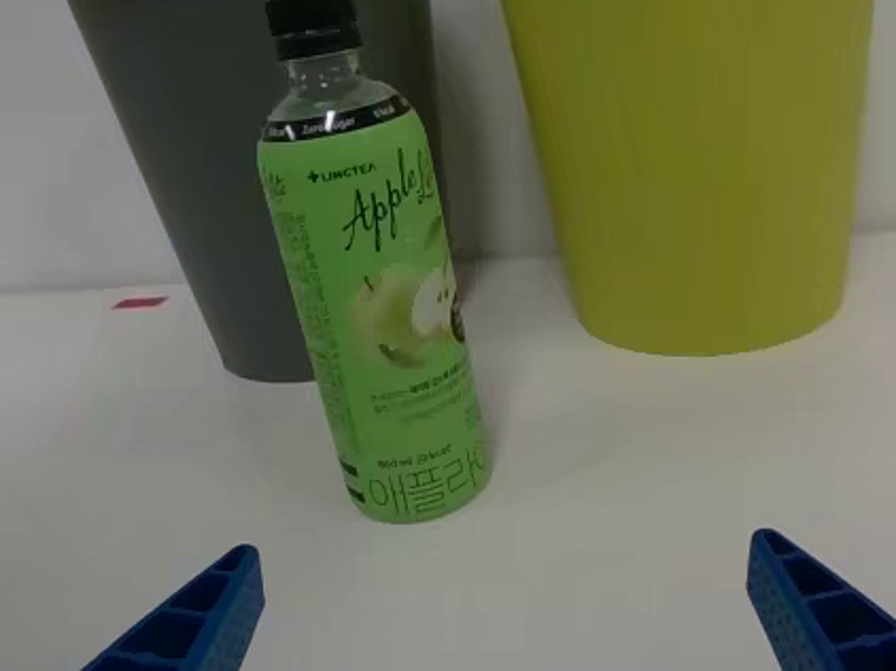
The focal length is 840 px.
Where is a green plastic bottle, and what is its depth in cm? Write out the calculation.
Position in the image: (376, 277)
Edge pixels: (285, 274), (447, 238)
Size in pixels = √((447 - 285)² + (274 - 238)²) = 166 px
Physical size ≈ 6.2 cm
Depth = focal length × physical size / size in pixels = 840 × 6.2 / 166 = 31.4 cm
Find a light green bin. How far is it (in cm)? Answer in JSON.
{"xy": [691, 96], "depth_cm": 37.8}
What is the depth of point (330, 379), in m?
0.322
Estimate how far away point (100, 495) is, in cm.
41.0
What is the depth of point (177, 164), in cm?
43.7
